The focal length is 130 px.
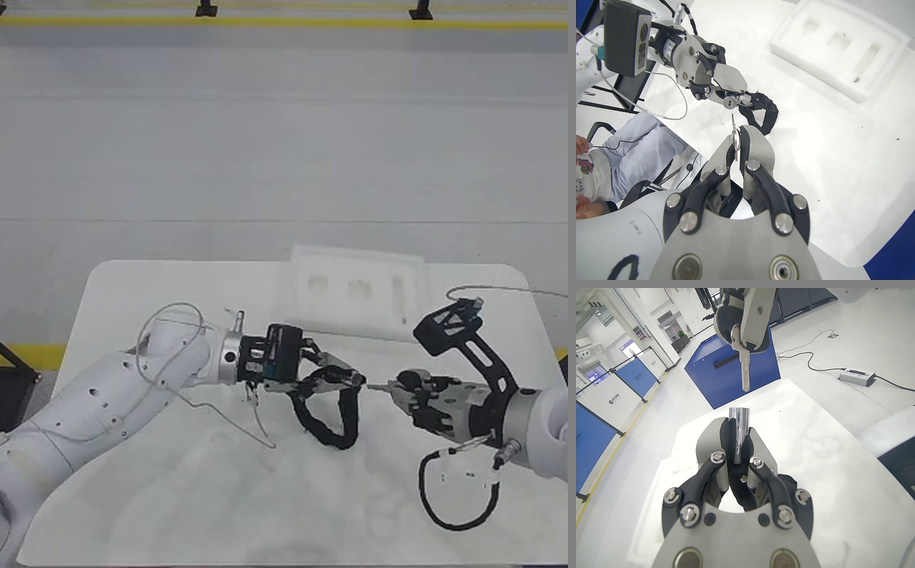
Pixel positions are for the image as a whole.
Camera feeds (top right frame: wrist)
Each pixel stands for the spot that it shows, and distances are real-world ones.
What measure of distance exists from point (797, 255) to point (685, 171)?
0.841m

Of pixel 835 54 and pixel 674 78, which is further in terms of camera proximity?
pixel 674 78

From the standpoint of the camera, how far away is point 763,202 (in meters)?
0.072

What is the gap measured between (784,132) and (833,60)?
23.5cm

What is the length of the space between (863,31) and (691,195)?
1.703 ft

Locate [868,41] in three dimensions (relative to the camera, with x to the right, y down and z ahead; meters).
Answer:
(0.338, -0.245, 0.288)

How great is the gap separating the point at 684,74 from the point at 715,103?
10.14 inches

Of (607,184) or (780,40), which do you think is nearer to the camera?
(780,40)

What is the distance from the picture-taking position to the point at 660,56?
0.684 feet

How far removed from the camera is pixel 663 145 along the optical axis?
2.184 ft

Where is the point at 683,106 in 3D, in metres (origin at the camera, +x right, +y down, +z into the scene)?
(-0.231, -0.112, 0.503)

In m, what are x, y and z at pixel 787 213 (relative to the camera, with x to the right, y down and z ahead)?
(0.024, 0.040, 0.062)

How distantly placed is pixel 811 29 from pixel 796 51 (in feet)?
0.251

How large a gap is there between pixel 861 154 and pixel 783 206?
39.6cm

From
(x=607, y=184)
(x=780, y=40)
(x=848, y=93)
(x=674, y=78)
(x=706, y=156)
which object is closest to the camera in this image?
(x=848, y=93)

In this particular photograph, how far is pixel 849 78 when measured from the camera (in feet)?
1.002

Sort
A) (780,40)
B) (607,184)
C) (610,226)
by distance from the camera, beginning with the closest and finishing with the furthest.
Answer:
(610,226), (780,40), (607,184)

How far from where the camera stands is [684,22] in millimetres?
519

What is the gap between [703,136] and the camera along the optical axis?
18.48 inches

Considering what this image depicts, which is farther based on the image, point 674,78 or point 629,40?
point 674,78

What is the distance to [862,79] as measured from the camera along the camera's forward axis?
295 mm

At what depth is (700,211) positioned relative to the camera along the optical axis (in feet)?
0.202

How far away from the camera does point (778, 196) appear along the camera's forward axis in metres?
0.068
